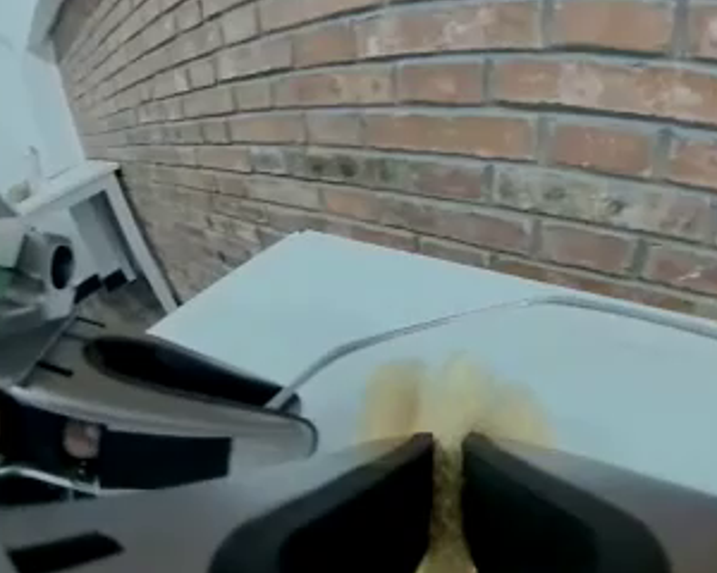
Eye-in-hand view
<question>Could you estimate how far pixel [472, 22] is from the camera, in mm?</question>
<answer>298 millimetres</answer>
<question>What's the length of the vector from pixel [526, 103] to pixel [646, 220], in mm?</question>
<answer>175 millimetres</answer>
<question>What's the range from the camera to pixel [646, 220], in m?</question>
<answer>0.285 metres</answer>
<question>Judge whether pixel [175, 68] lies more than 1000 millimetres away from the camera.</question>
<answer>nope</answer>
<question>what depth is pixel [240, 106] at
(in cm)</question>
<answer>62.5 centimetres</answer>
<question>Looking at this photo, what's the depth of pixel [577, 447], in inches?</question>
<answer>6.9 inches</answer>
